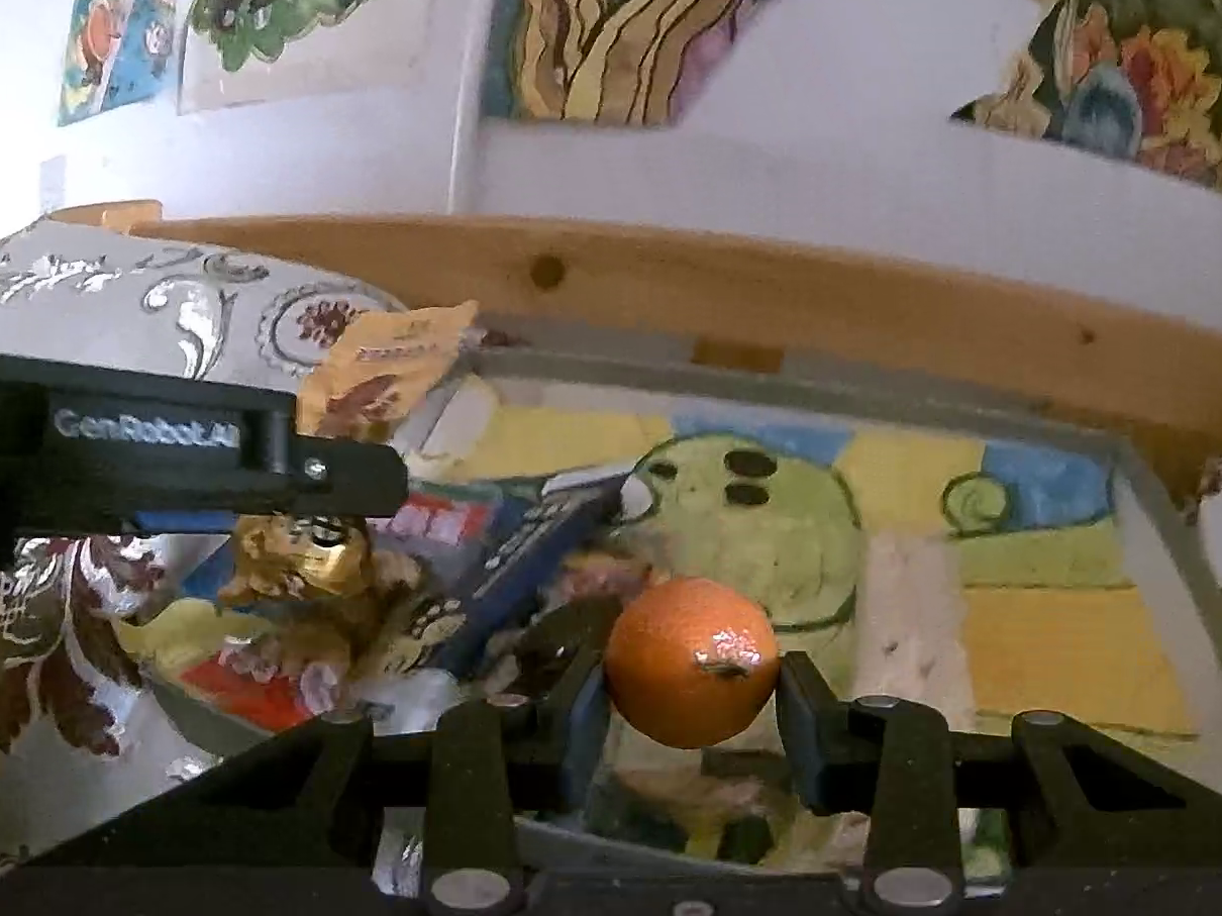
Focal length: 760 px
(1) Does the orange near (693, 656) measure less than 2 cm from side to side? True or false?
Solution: False
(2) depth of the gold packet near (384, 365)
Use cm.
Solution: 21.3 cm
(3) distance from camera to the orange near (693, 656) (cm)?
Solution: 13.1 cm
